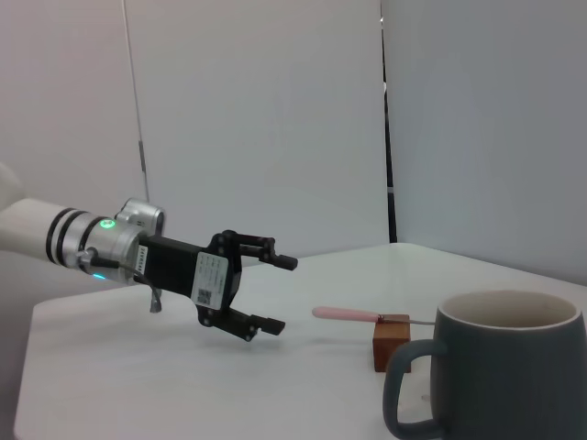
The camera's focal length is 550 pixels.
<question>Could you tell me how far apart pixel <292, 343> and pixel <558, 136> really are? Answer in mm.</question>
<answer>413 mm</answer>
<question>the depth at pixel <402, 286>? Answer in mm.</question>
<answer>715 mm</answer>
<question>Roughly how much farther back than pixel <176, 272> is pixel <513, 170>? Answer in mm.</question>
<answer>234 mm</answer>
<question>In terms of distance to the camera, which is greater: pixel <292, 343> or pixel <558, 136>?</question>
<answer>Pixel <558, 136></answer>
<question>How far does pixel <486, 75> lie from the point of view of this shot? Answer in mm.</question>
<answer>757 mm</answer>
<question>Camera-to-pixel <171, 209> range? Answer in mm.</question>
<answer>824 mm</answer>
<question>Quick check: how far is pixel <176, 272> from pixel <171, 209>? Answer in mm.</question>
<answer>328 mm</answer>
